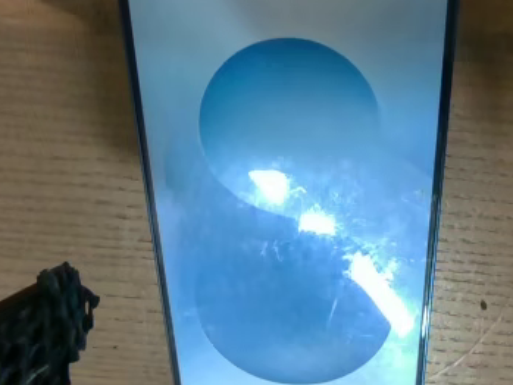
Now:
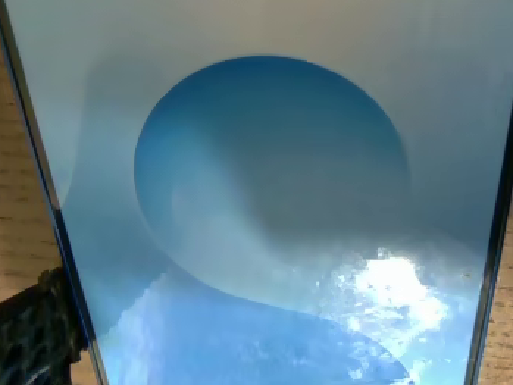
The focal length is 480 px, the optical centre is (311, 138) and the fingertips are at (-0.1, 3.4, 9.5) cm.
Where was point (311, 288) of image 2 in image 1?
[315, 202]
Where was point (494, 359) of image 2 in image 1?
[450, 273]
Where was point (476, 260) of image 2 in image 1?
[428, 183]
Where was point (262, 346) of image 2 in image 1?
[278, 248]
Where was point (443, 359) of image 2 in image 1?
[408, 259]
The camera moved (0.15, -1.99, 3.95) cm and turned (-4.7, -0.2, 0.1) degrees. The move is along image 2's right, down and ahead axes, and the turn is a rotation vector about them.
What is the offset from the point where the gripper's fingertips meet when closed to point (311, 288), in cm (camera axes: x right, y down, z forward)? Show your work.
Same point in image 1: (315, 202)
Lens distortion: small
Corrected for the turn = (315, 202) rotated by (4.7, 0.2, -0.1) degrees = (317, 162)
Disparity in y = 162 − 288 = -126 px
Pixels from centre = 162 − 138 = 24 px
Depth = (focal length × move down − pixels from centre × move ahead) / disparity = (480 × (-1.99) − 24 × 3.95) / (-126) = (-955.2 − 94.8) / (-126) = -1050 / (-126) = 8.3 cm
Right of the camera = (x − centre x) × depth / focal length = (311 − 311) × 8.3 / 480 = 0.0 cm
Down from the camera = (y − centre y) × depth / focal length = (288 − 138) × 8.3 / 480 = 2.6 cm
From the fingertips = (right, down, depth) − fingertips = (0.0, 2.6, 8.3) − (-0.1, 3.4, 9.5) = (0.1, -0.8, -1.2) cm
Between the fingers? maybe
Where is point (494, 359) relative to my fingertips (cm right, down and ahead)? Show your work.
Same point in image 1: (450, 273)
Lens distortion: small
Corrected for the turn = (450, 273) rotated by (4.7, 0.2, -0.1) degrees = (449, 231)
Disparity in y = 231 − 359 = -128 px
Pixels from centre = 231 − 138 = 93 px
Depth = (focal length × move down − pixels from centre × move ahead) / disparity = (480 × (-1.99) − 93 × 3.95) / (-128) = (-955.2 − 367.35) / (-128) = -1322.55 / (-128) = 10.3 cm
Right of the camera = (x − centre x) × depth / focal length = (494 − 311) × 10.3 / 480 = 3.9 cm
Down from the camera = (y − centre y) × depth / focal length = (359 − 138) × 10.3 / 480 = 4.7 cm
From the fingertips = (right, down, depth) − fingertips = (3.9, 4.7, 10.3) − (-0.1, 3.4, 9.5) = (4.0, 1.3, 0.8) cm
Between the fingers? maybe
